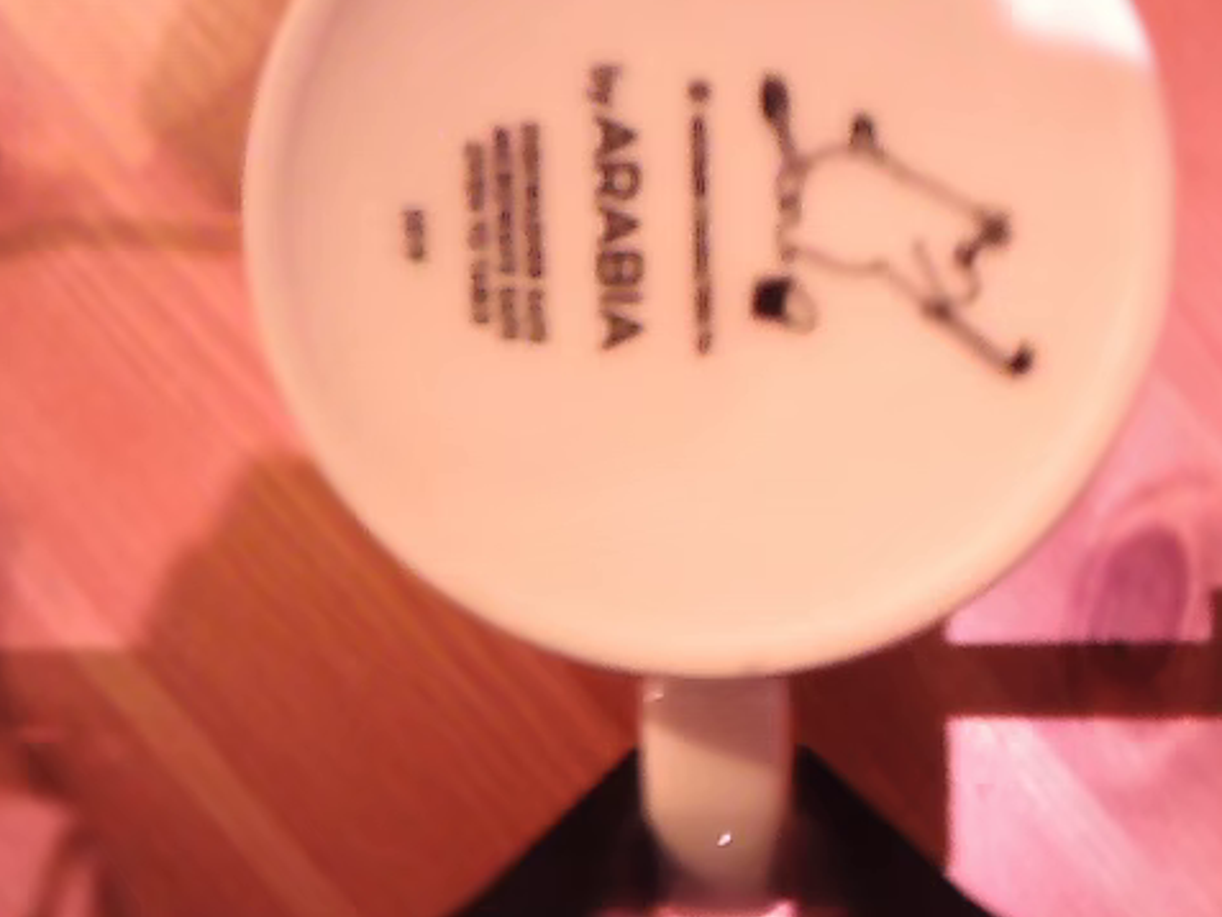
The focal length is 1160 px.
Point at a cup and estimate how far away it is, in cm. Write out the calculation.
Pixel: (710, 267)
Opposite edges: (290, 407), (1128, 407)
Apparent size = 1128 − 290 = 838 px
Physical size ≈ 6.2 cm
Depth = focal length × physical size ÷ apparent size = 1160 × 6.2 ÷ 838 = 8.6 cm
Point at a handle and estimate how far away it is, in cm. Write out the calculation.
Pixel: (716, 736)
Opposite edges: (644, 788), (790, 788)
Apparent size = 790 − 644 = 146 px
Physical size ≈ 1.4 cm
Depth = focal length × physical size ÷ apparent size = 1160 × 1.4 ÷ 146 = 11.1 cm
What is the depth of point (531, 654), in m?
0.17
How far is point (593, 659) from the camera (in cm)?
8.7
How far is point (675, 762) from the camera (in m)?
0.11
